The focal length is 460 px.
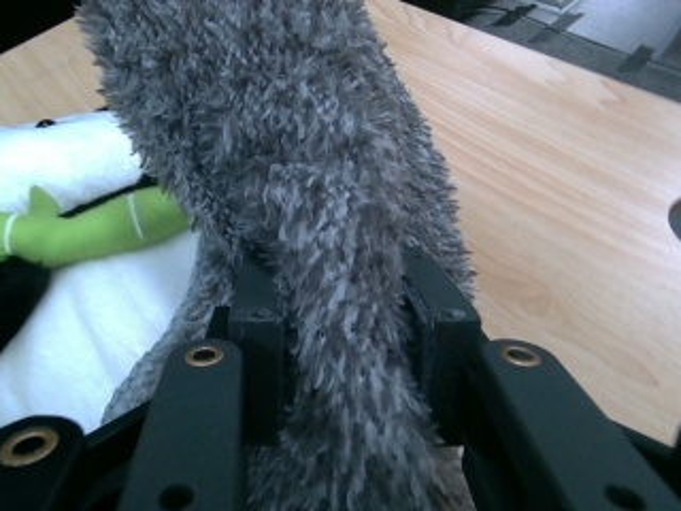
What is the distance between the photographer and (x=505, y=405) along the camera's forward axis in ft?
0.208

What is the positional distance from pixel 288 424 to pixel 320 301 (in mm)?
21

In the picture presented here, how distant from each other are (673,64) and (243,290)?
65.03 inches

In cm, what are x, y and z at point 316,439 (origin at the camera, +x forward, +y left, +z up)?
(7.4, 0.4, -3.0)

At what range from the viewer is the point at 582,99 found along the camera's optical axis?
1.092 feet

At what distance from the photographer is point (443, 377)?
7.8 centimetres

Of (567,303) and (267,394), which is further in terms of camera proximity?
(567,303)

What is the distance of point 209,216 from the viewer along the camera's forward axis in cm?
9.5

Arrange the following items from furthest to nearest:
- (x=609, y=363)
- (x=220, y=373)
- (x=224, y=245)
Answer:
1. (x=609, y=363)
2. (x=224, y=245)
3. (x=220, y=373)

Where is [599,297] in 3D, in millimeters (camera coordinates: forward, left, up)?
(246, -130, -21)

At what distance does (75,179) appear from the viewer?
0.174 m

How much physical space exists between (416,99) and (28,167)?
0.260 meters

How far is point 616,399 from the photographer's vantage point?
0.714 ft

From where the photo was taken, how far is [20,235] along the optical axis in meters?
0.143

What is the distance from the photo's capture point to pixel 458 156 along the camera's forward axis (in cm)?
30.7

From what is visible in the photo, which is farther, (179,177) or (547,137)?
(547,137)

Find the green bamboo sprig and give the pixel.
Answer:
(50, 233)

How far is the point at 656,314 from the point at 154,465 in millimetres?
259
